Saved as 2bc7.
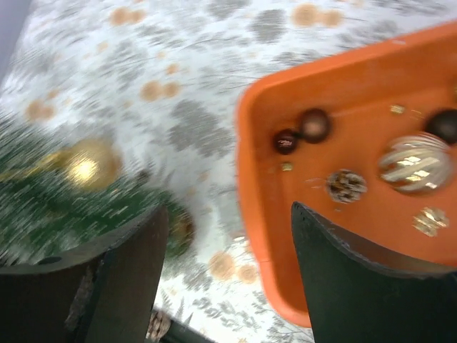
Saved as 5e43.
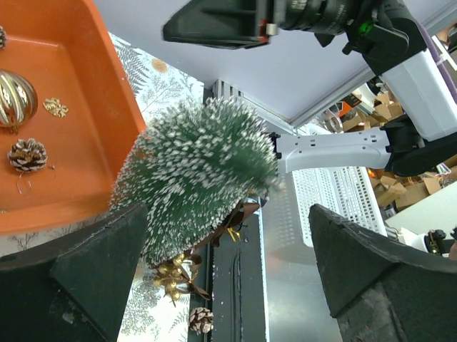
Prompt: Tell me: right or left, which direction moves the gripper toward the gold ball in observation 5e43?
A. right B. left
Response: B

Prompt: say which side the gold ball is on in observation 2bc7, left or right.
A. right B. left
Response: A

